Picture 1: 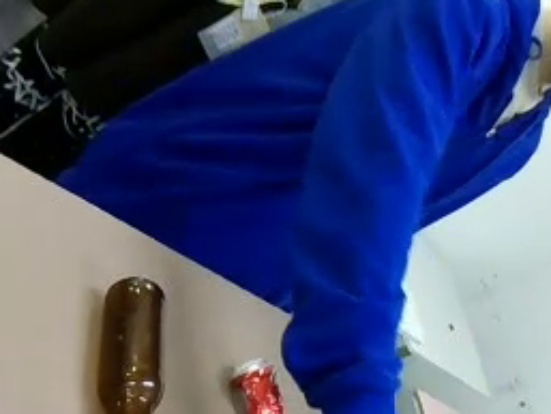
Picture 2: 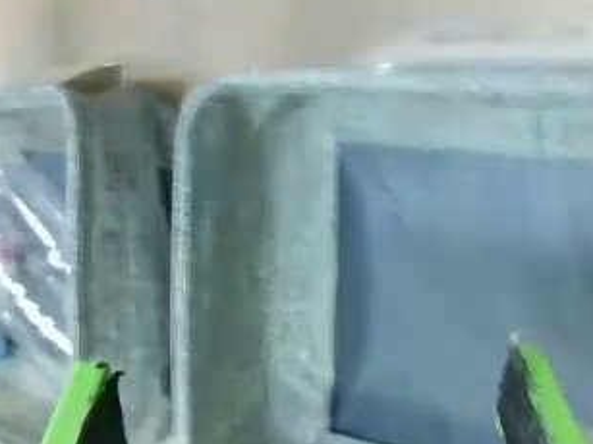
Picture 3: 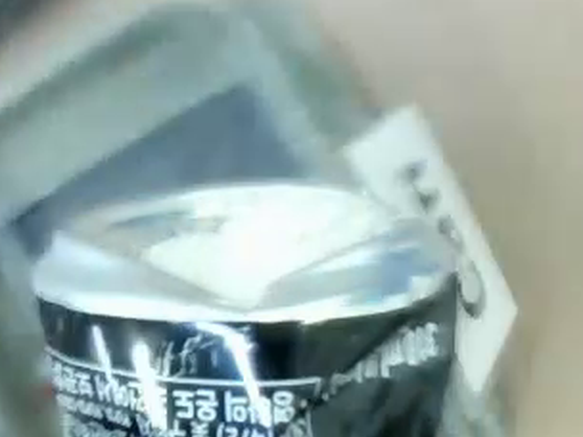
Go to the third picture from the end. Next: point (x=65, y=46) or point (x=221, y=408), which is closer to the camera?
Point (x=221, y=408) is nearer.
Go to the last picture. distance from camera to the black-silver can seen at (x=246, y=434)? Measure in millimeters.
Looks like 85 millimeters.
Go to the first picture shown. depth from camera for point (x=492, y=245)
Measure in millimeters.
Its depth is about 3554 millimeters.
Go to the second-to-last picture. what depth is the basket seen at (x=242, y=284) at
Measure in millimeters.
Maybe 365 millimeters.
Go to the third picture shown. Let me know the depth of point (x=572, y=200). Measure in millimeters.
Approximately 307 millimeters.
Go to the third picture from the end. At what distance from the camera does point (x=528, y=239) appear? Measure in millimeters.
3541 millimeters, roughly.
